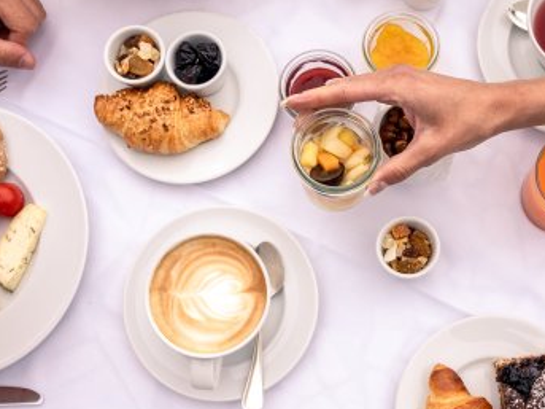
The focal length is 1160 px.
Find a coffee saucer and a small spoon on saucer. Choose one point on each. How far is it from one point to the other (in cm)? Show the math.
Coffee saucer: pixel (275, 328), depth ≈ 96.5 cm
Small spoon on saucer: pixel (256, 354), depth ≈ 94.5 cm
Offset in the image plane ≈ 2.4 cm
Depth offset = 96.5 - 94.5 = 2.0 cm
Straight-line distance = sqrt(offset in the image plane^2 + depth offset^2) = sqrt(2.4^2 + 2.0^2) = 3.1 cm
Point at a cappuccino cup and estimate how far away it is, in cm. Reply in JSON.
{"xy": [207, 301], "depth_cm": 92.6}
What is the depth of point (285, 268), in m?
0.972
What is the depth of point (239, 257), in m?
0.930
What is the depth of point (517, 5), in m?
1.004
